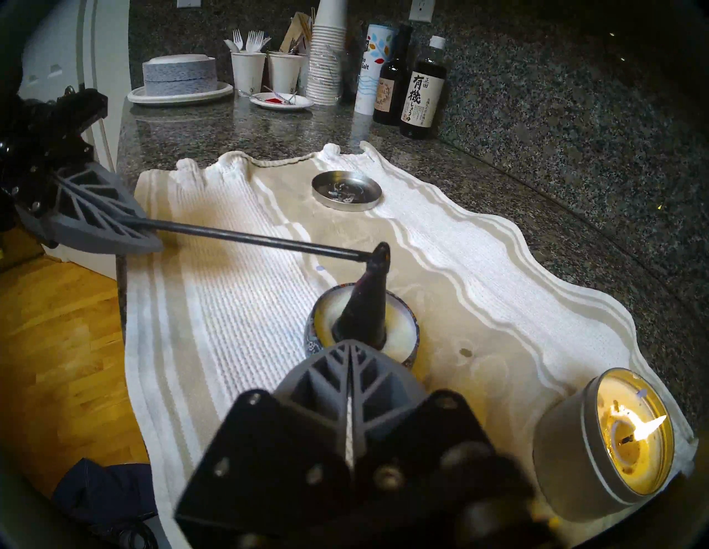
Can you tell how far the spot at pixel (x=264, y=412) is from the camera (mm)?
69 mm
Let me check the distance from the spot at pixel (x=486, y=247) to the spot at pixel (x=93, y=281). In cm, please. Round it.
178 cm
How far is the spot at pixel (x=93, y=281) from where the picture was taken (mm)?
1218 mm
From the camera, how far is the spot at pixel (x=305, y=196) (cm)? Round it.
30 cm
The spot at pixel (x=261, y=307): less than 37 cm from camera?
yes
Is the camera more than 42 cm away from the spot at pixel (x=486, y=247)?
no
